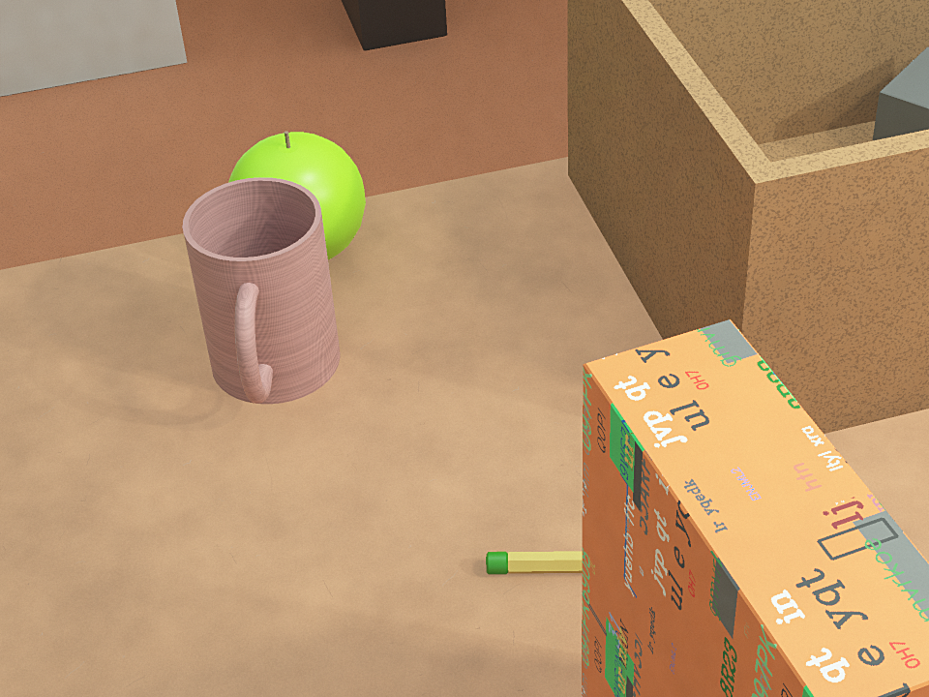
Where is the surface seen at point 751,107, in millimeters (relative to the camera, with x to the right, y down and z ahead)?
(178, -149, 985)

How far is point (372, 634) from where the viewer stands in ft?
2.400

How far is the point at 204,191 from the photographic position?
2.510m

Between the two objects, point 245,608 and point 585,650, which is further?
point 245,608

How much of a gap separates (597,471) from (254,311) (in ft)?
0.885

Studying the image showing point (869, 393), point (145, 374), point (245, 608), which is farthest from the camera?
point (145, 374)

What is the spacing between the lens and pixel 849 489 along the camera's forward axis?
1.645ft

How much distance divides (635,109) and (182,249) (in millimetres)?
295

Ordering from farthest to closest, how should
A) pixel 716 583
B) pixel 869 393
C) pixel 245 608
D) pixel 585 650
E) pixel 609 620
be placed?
pixel 869 393, pixel 245 608, pixel 585 650, pixel 609 620, pixel 716 583

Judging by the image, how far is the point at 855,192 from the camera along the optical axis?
713 millimetres

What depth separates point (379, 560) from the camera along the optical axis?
76.5 centimetres

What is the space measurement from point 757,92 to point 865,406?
253 mm

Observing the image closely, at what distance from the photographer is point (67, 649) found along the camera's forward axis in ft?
2.406

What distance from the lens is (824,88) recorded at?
3.250ft

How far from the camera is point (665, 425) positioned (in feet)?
1.727

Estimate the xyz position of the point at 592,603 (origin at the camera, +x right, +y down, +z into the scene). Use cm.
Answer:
(5.0, 10.0, 62.4)

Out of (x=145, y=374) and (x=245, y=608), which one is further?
(x=145, y=374)

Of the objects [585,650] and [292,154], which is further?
[292,154]

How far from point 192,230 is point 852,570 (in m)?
0.448

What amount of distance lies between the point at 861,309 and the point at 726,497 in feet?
0.954

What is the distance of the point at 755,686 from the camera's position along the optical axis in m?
0.482

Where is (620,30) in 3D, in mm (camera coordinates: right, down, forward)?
(82, -167, 830)

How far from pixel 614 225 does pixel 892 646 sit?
0.490 meters
